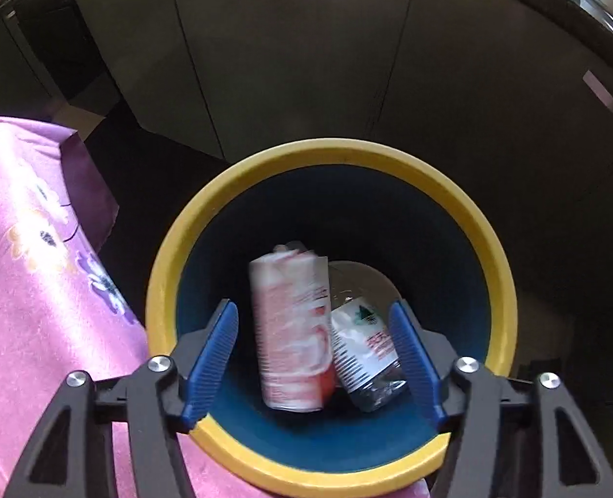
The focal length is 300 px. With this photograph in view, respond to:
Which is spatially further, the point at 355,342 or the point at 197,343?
the point at 355,342

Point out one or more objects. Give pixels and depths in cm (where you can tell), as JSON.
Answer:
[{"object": "red-and-white milk carton", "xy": [292, 331]}, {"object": "plastic water bottle", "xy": [365, 355]}, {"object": "yellow-rimmed blue bin", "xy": [160, 297], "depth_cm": 15.8}]

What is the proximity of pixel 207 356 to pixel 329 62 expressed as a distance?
44.3 centimetres

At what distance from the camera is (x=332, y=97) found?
0.457 meters

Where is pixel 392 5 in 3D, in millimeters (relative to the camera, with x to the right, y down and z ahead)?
(103, -290, 260)

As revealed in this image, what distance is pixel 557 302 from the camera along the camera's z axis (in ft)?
2.209

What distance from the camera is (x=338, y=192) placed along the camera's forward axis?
21.6cm

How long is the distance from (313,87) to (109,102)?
3.138ft

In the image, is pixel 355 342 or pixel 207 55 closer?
pixel 355 342

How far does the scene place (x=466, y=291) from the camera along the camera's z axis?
19.4 cm

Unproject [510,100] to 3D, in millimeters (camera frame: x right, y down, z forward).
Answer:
(274, -195, 296)

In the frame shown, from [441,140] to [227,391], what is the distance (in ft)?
1.500

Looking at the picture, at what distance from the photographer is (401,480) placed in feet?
0.424

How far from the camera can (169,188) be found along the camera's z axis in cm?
88.1

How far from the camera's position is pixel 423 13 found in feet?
0.828

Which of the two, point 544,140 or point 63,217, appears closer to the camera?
point 63,217

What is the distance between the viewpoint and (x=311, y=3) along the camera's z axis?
30.2cm
